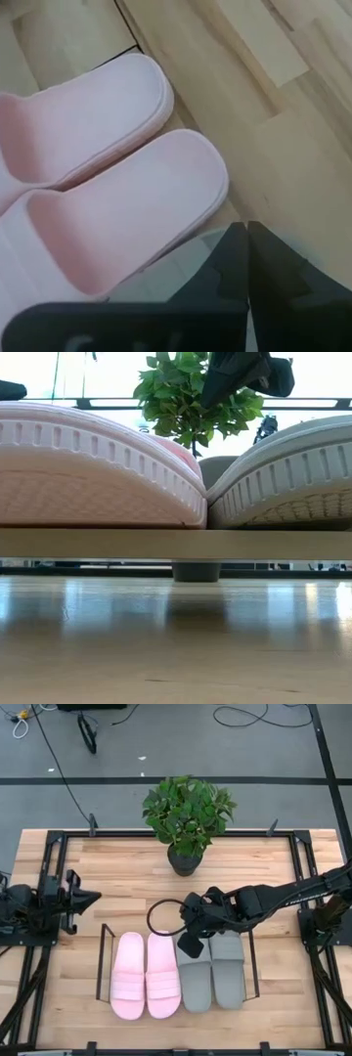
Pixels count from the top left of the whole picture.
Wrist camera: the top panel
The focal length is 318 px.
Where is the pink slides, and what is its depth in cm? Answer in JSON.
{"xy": [64, 176], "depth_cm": 25.7}
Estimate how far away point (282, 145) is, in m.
0.322
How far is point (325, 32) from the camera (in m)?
0.349
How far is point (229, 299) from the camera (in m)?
0.058
